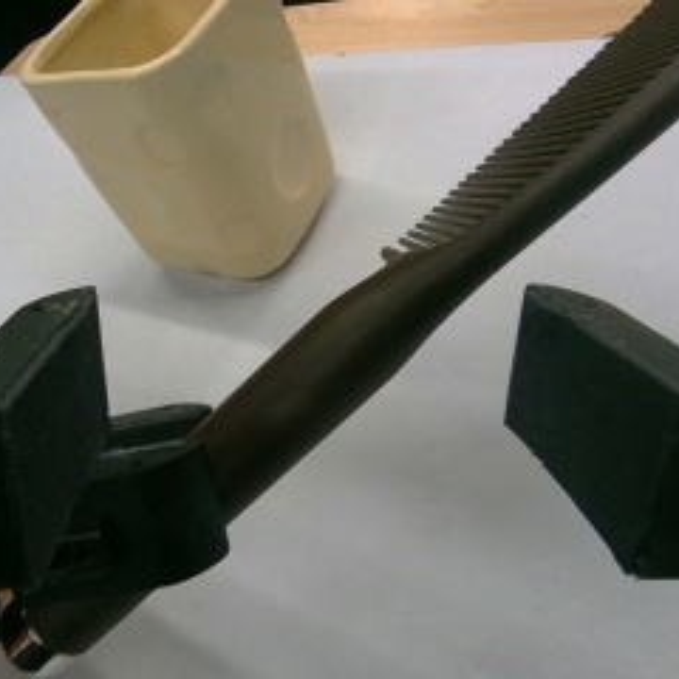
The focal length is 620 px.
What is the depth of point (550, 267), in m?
0.231
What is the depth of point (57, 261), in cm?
34.2
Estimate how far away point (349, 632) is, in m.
0.179
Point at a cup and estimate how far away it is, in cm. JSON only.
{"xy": [168, 86], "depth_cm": 19.8}
